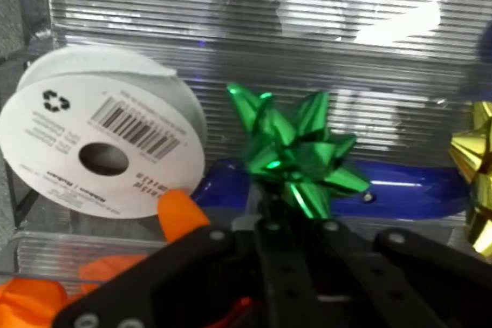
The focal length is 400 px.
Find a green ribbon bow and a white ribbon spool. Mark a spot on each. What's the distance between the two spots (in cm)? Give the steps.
Green ribbon bow: pixel (297, 149), depth ~ 13.8 cm
White ribbon spool: pixel (96, 149), depth ~ 15.6 cm
Difference in the image plane ~ 7.5 cm
Depth difference = 15.6 - 13.8 = 1.8 cm
Distance = sqrt(difference in the image plane**2 + depth difference**2) = sqrt(7.5**2 + 1.8**2) = 7.7 cm
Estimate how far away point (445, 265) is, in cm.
10.7
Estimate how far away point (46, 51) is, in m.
0.200
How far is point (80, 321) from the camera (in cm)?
8.5
